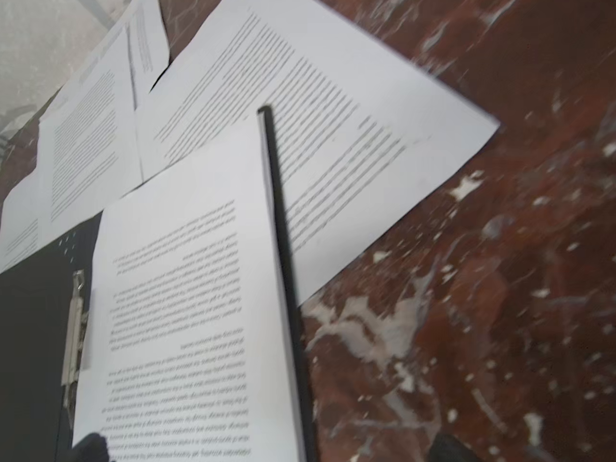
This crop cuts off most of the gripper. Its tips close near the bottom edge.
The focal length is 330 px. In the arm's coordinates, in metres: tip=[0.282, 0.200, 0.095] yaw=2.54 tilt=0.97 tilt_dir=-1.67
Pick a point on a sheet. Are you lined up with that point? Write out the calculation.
Sheet: at (377, 133)
Going straight down, the gripper lands at: (358, 422)
Error right in the picture ≈ 0.028 m
Error up in the picture ≈ 0.147 m
Picture right, in the arm's axes = (cos(yaw), sin(yaw)) = (cos(2.54), sin(2.54)) = (-0.824, 0.566)
Picture up, in the arm's axes = (-sin(yaw), cos(yaw)) = (-0.566, -0.824)
Move = error right × picture right + error up × picture up = 0.028 × (-0.824, 0.566) + 0.147 × (-0.566, -0.824) = (-0.106, -0.105) m
Target = tip + move = (0.282, 0.200) + (-0.106, -0.105) = (0.176, 0.095) m
Distance to move = √((-0.106)² + (-0.105)²) = 0.149 m
Lined up (within 0.02 m)? 0.149 ≥ 0.02, so no
